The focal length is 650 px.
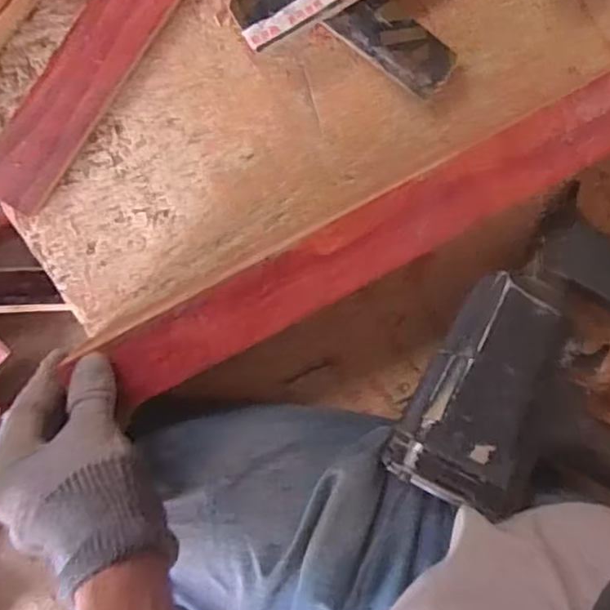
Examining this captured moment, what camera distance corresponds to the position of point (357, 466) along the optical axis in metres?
0.455

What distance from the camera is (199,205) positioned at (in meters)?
0.501

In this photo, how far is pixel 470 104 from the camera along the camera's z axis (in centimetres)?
45.9

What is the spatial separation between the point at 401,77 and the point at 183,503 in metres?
0.329

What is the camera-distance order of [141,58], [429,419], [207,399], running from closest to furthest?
[429,419] < [141,58] < [207,399]

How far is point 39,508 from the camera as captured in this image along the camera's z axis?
0.415m

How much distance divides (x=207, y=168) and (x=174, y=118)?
4.3 centimetres

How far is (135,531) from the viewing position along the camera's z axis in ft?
1.322

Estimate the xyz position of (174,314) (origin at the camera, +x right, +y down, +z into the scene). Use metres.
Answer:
(-0.084, 0.003, 0.458)

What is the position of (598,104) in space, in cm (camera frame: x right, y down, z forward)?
(19.0, -13.0, 38.5)

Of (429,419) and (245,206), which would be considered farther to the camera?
(245,206)

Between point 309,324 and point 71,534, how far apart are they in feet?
0.652

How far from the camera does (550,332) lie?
43.0 centimetres

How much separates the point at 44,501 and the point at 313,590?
0.559ft

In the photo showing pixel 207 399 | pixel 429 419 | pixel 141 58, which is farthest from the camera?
pixel 207 399

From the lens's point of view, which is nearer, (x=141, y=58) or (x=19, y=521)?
(x=19, y=521)

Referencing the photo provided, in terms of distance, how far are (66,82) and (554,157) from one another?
34.8cm

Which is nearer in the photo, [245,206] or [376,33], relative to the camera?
[376,33]

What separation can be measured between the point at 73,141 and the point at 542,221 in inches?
13.91

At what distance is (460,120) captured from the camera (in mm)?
461

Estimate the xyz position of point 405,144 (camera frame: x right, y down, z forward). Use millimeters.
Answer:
(75, -121, 470)

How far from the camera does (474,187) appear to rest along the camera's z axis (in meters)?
0.411

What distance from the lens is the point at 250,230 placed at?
19.98 inches
